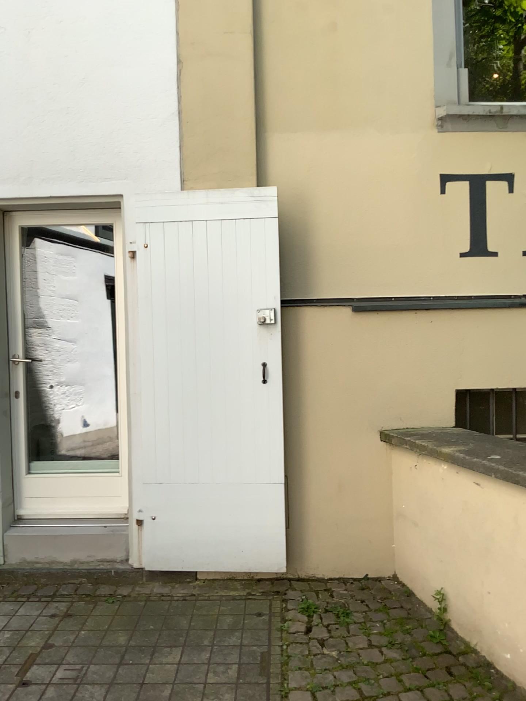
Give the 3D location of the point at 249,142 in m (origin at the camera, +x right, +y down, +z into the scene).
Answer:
(-0.08, -1.14, 3.23)

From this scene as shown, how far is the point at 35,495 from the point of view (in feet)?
11.4

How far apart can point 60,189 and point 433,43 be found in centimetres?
228

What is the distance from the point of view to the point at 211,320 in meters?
3.11

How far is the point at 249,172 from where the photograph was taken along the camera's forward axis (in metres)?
3.22

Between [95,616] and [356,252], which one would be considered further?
[356,252]

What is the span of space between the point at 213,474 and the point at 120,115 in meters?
2.02

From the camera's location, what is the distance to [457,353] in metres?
3.31

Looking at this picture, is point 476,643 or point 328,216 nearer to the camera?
point 476,643

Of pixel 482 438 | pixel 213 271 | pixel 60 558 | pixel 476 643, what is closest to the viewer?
pixel 476 643

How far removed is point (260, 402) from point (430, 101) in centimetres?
201

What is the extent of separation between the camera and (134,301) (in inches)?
125

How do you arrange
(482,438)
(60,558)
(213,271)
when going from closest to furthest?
(482,438) < (213,271) < (60,558)

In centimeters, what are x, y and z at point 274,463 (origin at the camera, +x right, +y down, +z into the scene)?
(5, 61, 310)

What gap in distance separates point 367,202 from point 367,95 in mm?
614

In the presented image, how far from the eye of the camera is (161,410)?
315cm

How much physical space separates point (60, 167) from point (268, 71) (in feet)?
4.24

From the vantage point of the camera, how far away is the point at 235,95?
3.23 meters

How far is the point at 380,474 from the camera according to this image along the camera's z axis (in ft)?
10.8

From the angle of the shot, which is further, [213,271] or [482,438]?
[213,271]

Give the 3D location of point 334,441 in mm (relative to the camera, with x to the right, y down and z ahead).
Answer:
(394, 519, 3277)

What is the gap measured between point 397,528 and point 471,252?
1645mm

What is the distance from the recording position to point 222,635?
8.79ft
